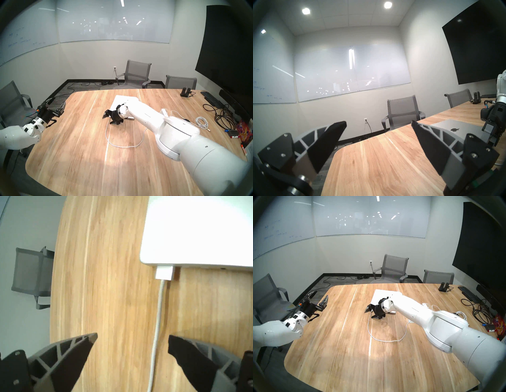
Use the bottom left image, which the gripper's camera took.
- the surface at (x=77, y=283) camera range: 28.5 cm.
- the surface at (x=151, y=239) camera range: 11.6 cm.
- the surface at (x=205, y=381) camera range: 6.3 cm.
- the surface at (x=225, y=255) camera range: 7.2 cm.
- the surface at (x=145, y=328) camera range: 13.5 cm.
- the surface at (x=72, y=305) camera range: 30.1 cm.
